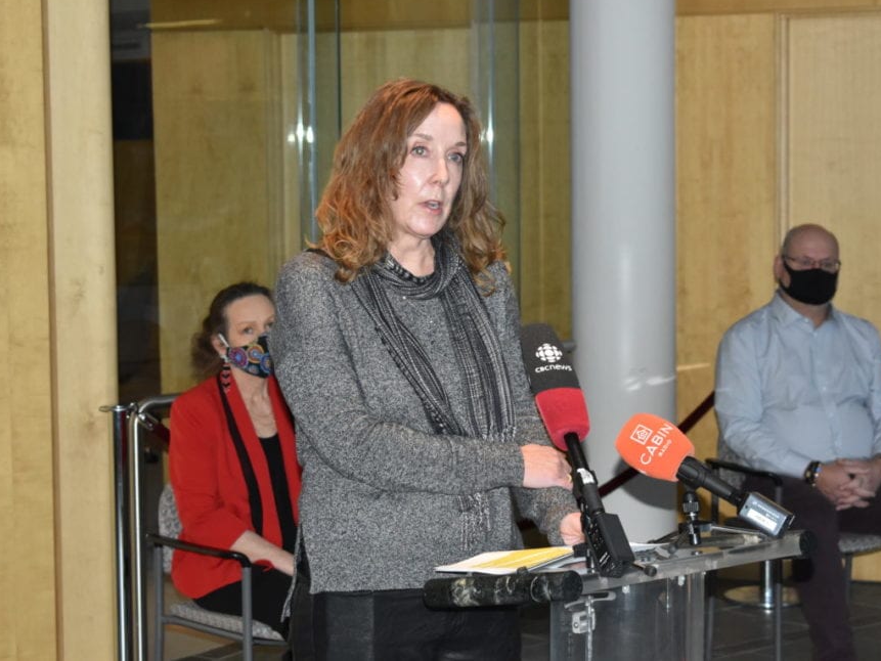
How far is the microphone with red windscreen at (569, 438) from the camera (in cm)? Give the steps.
Opposite edges: (534, 323), (618, 576)
True size: about 39.4 cm
Size in the image = sqrt((618 - 534)^2 + (576 - 323)^2) = 267 px
Focal length: about 1470 px
Distance = focal length * true size / size in the image = 1470 * 39.4 / 267 = 216.9 cm
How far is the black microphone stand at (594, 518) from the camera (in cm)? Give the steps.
Opposite edges: (564, 435), (622, 575)
True size: about 19.6 cm
Size in the image = sqrt((622 - 564)^2 + (575 - 435)^2) = 152 px
Distance = focal length * true size / size in the image = 1470 * 19.6 / 152 = 189.6 cm
